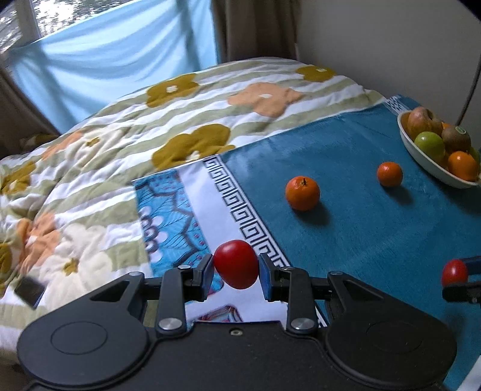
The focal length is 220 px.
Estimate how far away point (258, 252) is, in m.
0.22
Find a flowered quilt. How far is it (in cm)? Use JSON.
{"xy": [71, 228], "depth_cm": 52.8}
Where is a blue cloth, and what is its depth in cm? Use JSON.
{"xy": [136, 45], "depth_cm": 100.6}
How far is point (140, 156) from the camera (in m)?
0.68
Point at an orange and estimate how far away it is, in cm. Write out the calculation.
Pixel: (303, 192)
Opposite edges: (302, 176), (302, 211)
Size in pixels = 211 − 176 = 35 px
Real size ≈ 3.8 cm
Distance = focal length × real size / size in pixels = 220 × 3.8 / 35 = 23.9 cm
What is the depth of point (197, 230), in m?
0.24
